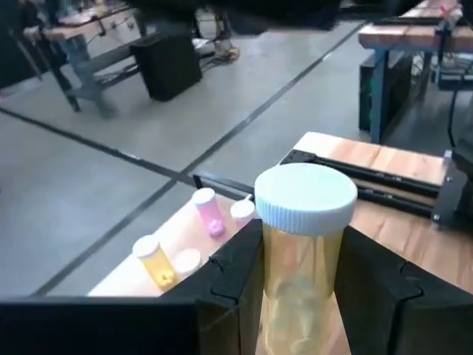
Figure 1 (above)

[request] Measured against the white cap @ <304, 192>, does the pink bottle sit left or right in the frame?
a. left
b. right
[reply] a
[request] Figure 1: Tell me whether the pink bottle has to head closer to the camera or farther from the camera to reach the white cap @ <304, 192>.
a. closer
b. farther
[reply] a
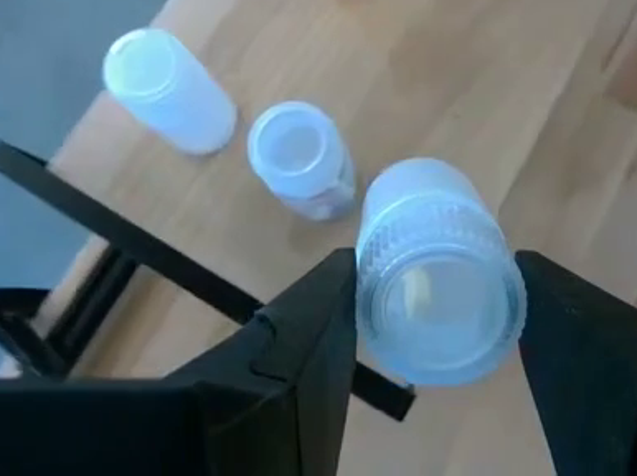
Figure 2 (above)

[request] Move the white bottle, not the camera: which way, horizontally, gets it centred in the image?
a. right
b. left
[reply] a
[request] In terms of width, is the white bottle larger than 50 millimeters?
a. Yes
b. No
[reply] b
